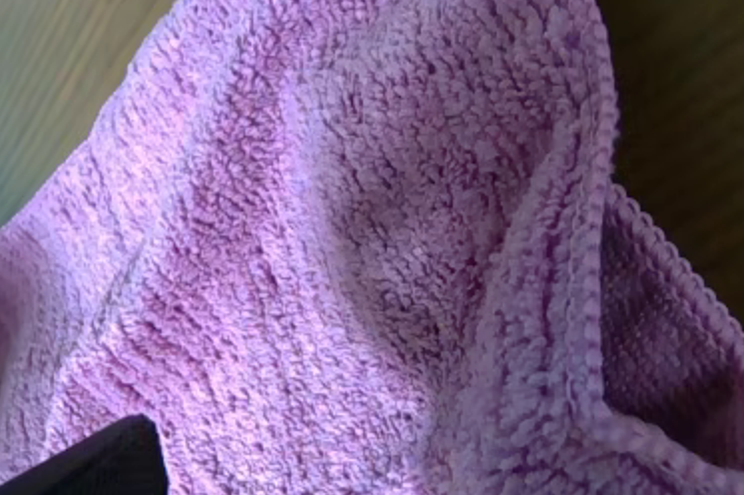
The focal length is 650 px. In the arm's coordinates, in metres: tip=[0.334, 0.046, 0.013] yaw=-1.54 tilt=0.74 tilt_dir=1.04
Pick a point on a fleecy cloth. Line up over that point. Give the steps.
Fleecy cloth: at (334, 266)
Where the gripper would land: (435, 467)
Gap right in the picture ≈ -0.039 m
Gap up in the picture ≈ 0.026 m
Picture right, in the arm's axes = (cos(yaw), sin(yaw)) = (cos(-1.54), sin(-1.54)) = (0.031, -1.000)
Picture up, in the arm's axes = (-sin(yaw), cos(yaw)) = (1.000, 0.031)
Move = gap right × picture right + gap up × picture up = -0.039 × (0.031, -1.000) + 0.026 × (1.000, 0.031) = (0.025, 0.040) m
Target = tip + move = (0.334, 0.046) + (0.025, 0.040) = (0.359, 0.086) m
Distance to move = √(0.025² + 0.040²) = 0.047 m
Lined up already (within 0.02 m)? 0.047 ≥ 0.02, so no
